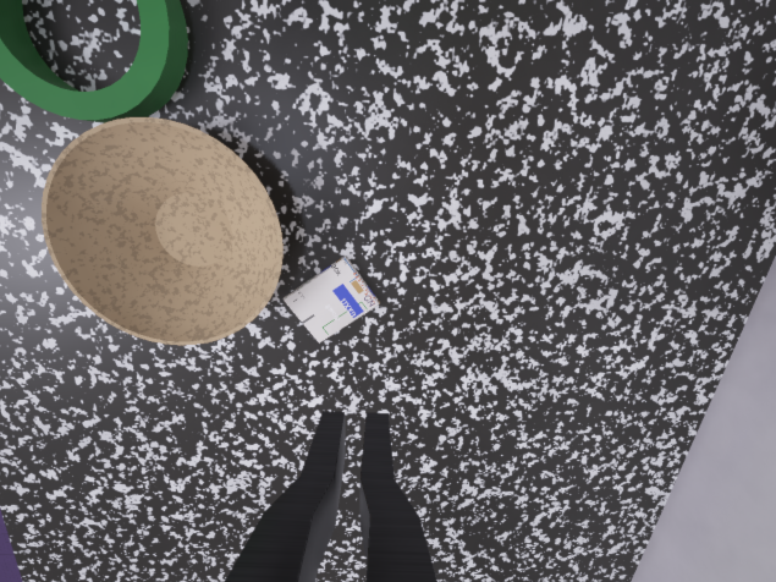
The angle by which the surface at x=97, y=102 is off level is 0 degrees.
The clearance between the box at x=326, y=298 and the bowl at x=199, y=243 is 29 mm.
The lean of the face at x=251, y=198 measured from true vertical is 44 degrees.
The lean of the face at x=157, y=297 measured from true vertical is 46 degrees.
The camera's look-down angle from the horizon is 71 degrees.
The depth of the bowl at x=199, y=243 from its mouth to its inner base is 40 mm.
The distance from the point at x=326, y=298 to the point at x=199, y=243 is 96 mm.
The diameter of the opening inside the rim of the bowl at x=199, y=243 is 130 mm.
